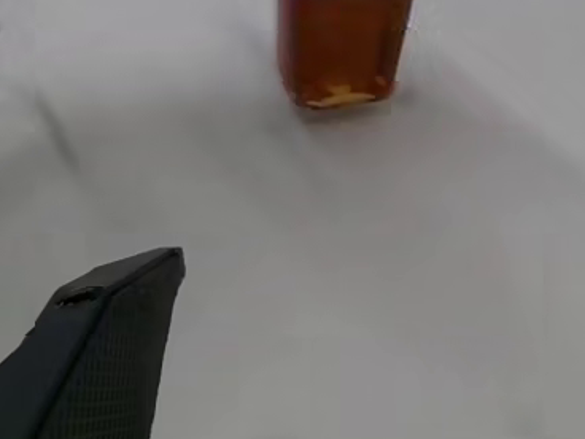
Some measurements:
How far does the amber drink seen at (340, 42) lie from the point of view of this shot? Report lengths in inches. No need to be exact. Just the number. 11
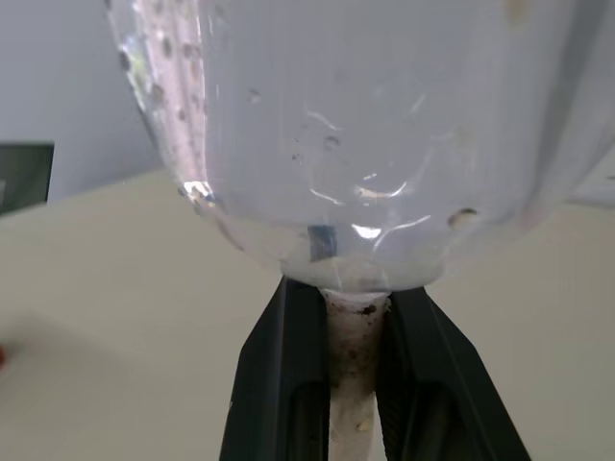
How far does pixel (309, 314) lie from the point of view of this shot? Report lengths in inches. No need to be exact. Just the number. 3
